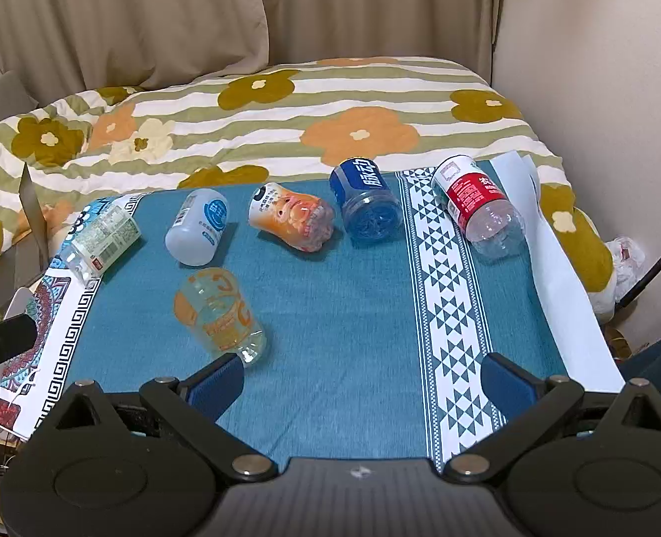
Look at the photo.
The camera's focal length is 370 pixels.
Please tell me the depth of the white sheet at (568, 306) as seen from the camera. [millimeters] Roughly is fine.
284

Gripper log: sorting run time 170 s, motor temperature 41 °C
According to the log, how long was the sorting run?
170 s

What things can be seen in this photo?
Plastic bottles, a blue cloth, bedding, a curtain, a black gripper

how far is it the white sheet at (568, 306) to the point at (224, 164)
[millimeters] Roughly is fine.
835

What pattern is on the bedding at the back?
It has green and white stripes with large orange, mustard and cream flowers.

Need depth of the point at (360, 479) from the camera. [millimeters] Roughly is fine.
53

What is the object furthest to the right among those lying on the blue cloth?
It is a clear plastic bottle with a red and white label.

